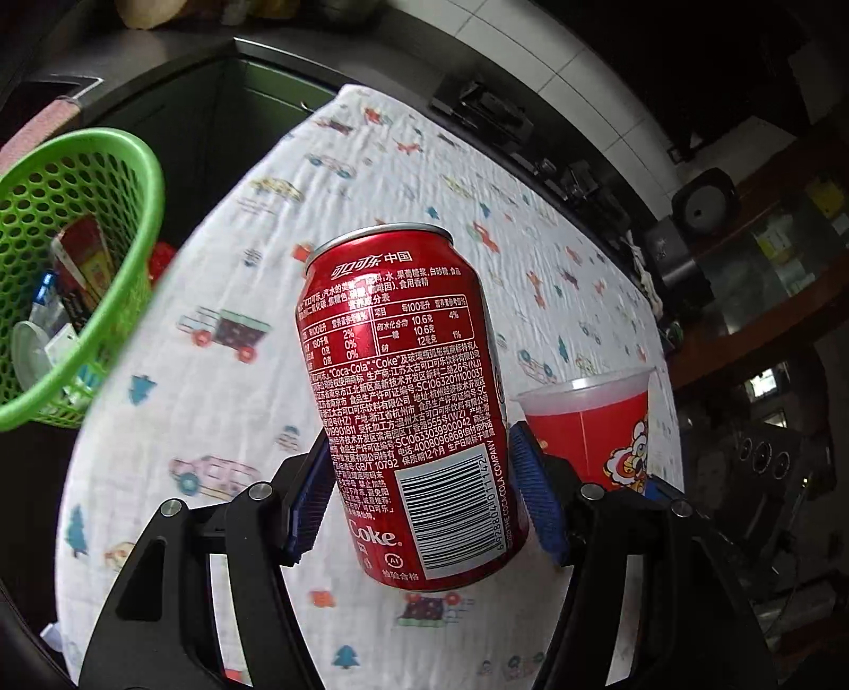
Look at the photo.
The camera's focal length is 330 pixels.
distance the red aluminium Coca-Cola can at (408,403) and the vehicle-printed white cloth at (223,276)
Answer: Around 17.6cm.
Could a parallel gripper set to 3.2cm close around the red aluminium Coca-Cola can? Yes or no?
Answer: No.
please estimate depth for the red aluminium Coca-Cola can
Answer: Around 7.9cm.
